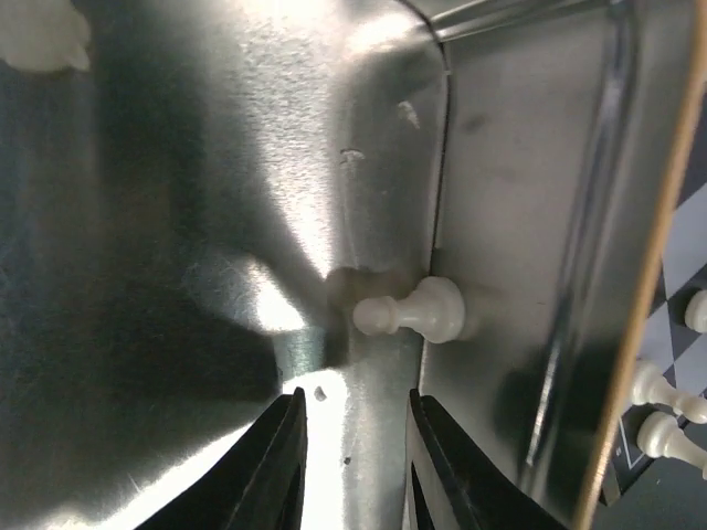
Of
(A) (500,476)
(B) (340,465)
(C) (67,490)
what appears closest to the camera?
(A) (500,476)

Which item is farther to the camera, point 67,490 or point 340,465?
point 340,465

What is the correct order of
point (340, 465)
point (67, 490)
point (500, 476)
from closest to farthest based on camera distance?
point (500, 476) < point (67, 490) < point (340, 465)

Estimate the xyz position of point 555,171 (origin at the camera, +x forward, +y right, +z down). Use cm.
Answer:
(7.6, 3.5, -1.7)

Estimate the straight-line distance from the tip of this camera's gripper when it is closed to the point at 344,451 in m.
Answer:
0.025

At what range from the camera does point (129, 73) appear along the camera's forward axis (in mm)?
73

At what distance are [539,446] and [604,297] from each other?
0.034 m

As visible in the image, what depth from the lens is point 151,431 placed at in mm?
91

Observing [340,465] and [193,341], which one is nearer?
[193,341]

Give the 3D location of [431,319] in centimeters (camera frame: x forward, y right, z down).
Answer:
(9.8, 1.7, 1.2)

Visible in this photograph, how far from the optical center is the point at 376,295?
0.106 metres

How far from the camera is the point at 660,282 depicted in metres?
0.144

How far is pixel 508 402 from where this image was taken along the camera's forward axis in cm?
9.0

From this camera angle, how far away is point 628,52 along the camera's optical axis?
62mm

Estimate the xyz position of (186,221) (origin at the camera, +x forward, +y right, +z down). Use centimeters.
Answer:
(8.3, -3.2, -0.9)

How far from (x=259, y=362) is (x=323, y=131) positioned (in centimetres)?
5.3

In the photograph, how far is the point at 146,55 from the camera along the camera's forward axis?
0.073 metres

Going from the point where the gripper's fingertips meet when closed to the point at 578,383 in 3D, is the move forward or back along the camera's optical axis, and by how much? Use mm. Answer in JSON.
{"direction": "back", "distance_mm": 21}

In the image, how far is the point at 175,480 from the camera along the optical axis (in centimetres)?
9.6

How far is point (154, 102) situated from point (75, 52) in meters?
0.013

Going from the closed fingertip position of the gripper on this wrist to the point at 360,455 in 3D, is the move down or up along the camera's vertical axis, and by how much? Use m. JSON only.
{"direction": "down", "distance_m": 0.018}

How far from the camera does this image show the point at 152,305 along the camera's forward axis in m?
0.084

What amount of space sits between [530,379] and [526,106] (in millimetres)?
52

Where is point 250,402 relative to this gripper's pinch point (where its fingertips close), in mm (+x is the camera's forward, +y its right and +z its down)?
(4, -25, -2)

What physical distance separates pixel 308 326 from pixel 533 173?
5.8cm

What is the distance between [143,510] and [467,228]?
0.096 metres

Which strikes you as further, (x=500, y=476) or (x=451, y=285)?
(x=451, y=285)
